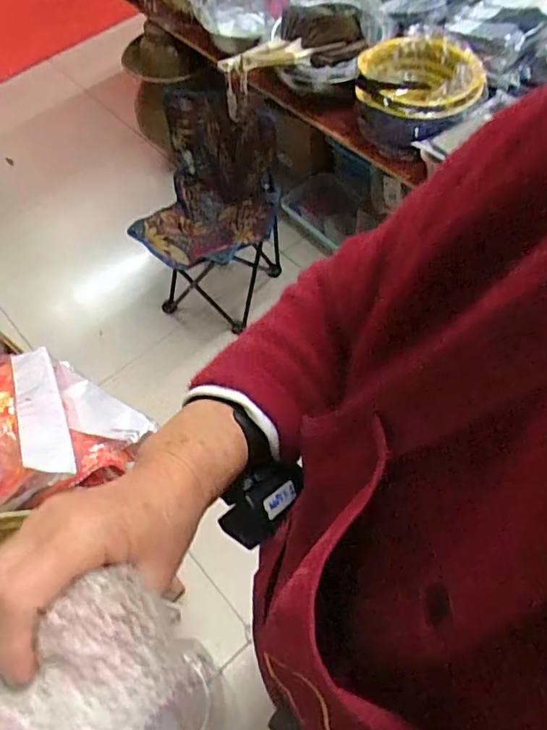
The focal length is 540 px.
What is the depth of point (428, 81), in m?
1.194
